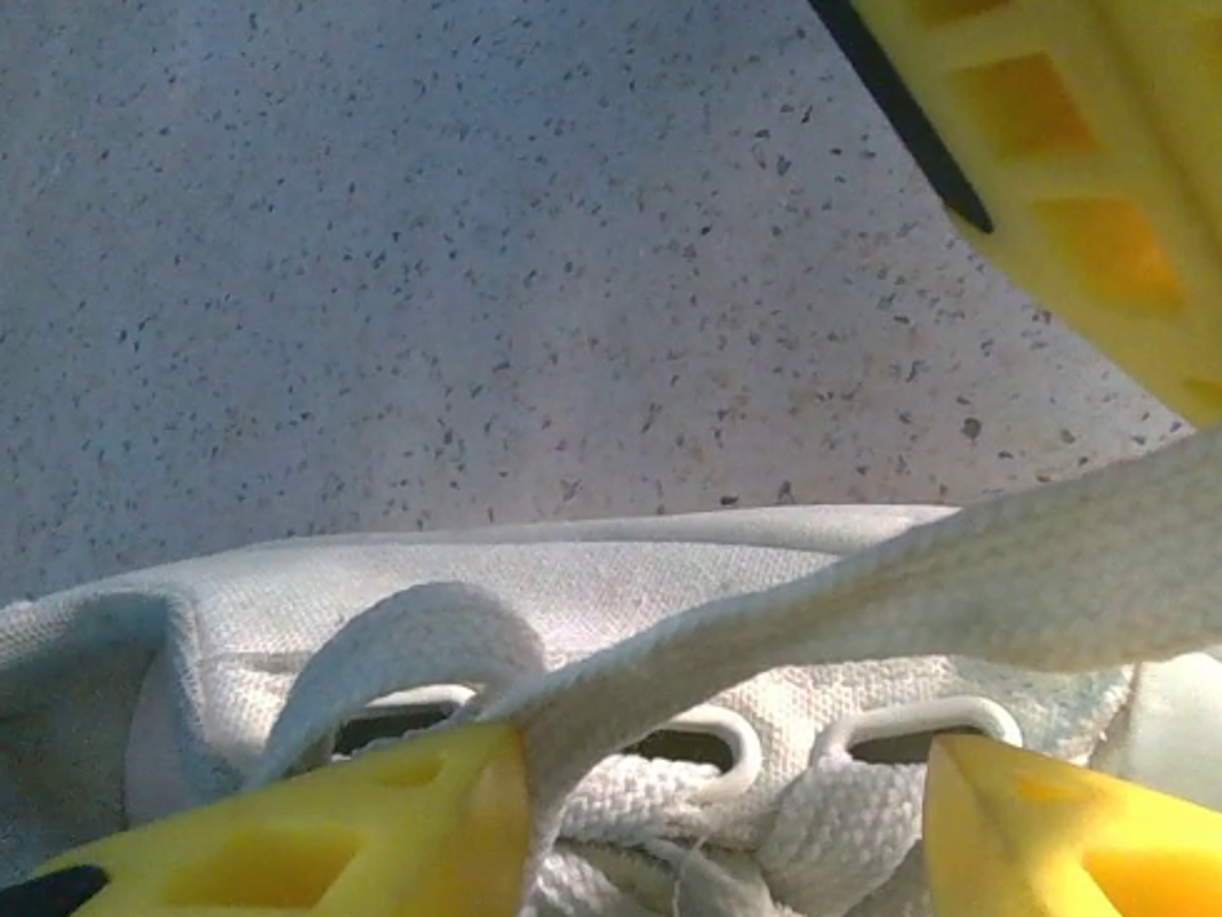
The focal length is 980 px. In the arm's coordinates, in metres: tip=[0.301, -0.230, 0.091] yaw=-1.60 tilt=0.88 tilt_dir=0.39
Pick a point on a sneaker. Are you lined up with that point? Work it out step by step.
Sneaker: at (730, 683)
Spot straight below the gripper: (808, 781)
Gap right in the picture ≈ 0.006 m (as if seen from straight overhead; perspective puts the point's pixel left of the landing spot)
Gap up in the picture ≈ 0.009 m
Picture right, in the arm's axes = (cos(yaw), sin(yaw)) = (cos(-1.60), sin(-1.60)) = (-0.029, -1.000)
Picture up, in the arm's axes = (-sin(yaw), cos(yaw)) = (1.000, -0.029)
Move = gap right × picture right + gap up × picture up = 0.006 × (-0.029, -1.000) + 0.009 × (1.000, -0.029) = (0.009, -0.006) m
Target = tip + move = (0.301, -0.230) + (0.009, -0.006) = (0.310, -0.236) m
Distance to move = √(0.009² + (-0.006)²) = 0.011 m
Lined up (within 0.02 m)? 0.011 < 0.02, so yes
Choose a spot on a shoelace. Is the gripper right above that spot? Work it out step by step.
Shoelace: at (1175, 550)
Spot straight below the gripper: (808, 781)
Gap right in the picture ≈ 0.042 m
Gap up in the picture ≈ 0.017 m
Picture right, in the arm's axes = (cos(yaw), sin(yaw)) = (cos(-1.60), sin(-1.60)) = (-0.029, -1.000)
Picture up, in the arm's axes = (-sin(yaw), cos(yaw)) = (1.000, -0.029)
Move = gap right × picture right + gap up × picture up = 0.042 × (-0.029, -1.000) + 0.017 × (1.000, -0.029) = (0.016, -0.042) m
Target = tip + move = (0.301, -0.230) + (0.016, -0.042) = (0.317, -0.272) m
Distance to move = √(0.016² + (-0.042)²) = 0.045 m
Lined up (within 0.02 m)? 0.045 ≥ 0.02, so no
